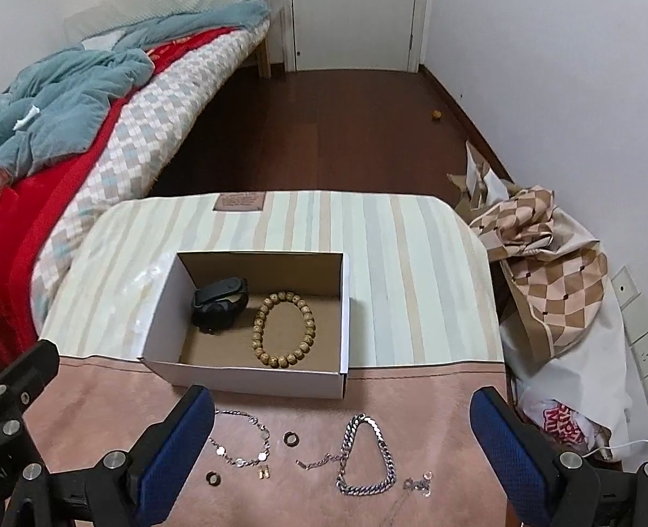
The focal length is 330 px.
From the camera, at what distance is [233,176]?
1.270 meters

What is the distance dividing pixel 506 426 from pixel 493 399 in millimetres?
14

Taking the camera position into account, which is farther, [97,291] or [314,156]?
[314,156]

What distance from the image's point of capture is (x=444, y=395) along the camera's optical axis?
0.946 feet

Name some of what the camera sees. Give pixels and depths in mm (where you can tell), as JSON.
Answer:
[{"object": "soft tablecloth", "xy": [398, 254], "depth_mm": 399}, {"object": "heavy silver curb chain", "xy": [362, 457]}, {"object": "open cardboard box", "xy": [256, 368]}, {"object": "black band", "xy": [218, 303]}, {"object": "thin chain bracelet", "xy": [240, 441]}, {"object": "wooden bead bracelet", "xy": [282, 330]}]

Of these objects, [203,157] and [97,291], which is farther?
[203,157]

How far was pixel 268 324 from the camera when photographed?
343mm

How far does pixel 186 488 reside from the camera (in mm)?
236

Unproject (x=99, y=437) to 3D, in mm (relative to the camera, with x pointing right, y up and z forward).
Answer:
(-244, -176, 260)

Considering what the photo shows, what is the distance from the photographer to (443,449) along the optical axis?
255 mm

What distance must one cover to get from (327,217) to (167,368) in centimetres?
27.6

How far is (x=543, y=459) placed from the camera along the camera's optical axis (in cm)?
5.8

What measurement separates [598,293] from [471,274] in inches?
17.50

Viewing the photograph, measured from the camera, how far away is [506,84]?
1.030 m

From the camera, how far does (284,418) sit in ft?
0.923

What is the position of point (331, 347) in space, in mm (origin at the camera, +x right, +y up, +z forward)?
(7, -83, 326)

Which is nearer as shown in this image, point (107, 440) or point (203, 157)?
point (107, 440)

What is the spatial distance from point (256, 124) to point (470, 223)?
3.965 feet
